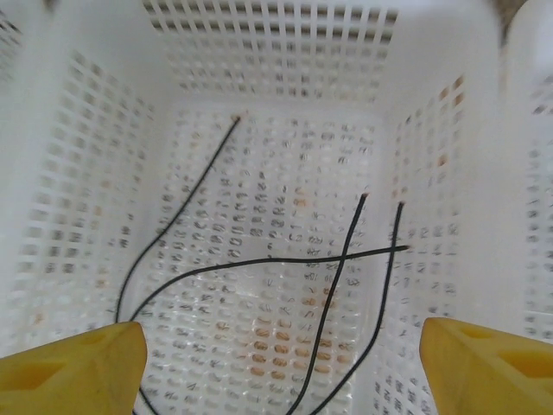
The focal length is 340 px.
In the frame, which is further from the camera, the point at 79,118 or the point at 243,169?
the point at 243,169

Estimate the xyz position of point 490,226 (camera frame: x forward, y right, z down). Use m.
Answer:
(0.161, 0.102, 0.009)

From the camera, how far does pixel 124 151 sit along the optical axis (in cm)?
26.0

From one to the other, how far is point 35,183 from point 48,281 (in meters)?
0.062

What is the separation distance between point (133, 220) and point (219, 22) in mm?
163

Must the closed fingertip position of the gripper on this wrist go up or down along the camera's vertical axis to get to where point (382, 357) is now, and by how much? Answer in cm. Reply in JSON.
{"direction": "down", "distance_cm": 6.9}

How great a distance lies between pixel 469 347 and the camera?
7.2 cm

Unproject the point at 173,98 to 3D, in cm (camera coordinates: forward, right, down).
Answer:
(29.1, -9.2, -9.5)

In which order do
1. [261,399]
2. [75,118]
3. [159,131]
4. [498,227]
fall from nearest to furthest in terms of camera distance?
[498,227] → [75,118] → [261,399] → [159,131]

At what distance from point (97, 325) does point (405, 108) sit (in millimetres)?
274

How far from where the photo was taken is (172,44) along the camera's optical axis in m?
0.249

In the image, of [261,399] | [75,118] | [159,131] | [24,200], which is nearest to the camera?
[24,200]

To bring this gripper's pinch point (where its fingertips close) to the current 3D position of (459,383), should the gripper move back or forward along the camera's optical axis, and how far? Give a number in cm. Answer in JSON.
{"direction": "back", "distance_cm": 1.7}

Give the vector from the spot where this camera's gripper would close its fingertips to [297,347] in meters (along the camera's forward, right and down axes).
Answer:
(0.160, 0.013, 0.070)

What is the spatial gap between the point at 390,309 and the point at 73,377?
0.208 meters

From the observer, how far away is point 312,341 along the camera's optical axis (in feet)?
0.830

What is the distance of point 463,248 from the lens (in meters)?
0.167

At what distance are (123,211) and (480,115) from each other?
25.0 cm

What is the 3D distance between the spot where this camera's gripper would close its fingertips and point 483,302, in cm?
11.4

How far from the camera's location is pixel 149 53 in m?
0.251

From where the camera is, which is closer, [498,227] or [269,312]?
[498,227]

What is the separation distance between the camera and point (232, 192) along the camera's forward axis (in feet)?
0.917

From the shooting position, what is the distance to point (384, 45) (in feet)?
0.724

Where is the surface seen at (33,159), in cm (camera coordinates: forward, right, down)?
(19.7, -14.5, -2.8)

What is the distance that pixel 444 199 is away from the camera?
0.187m

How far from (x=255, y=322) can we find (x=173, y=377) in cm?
7.7
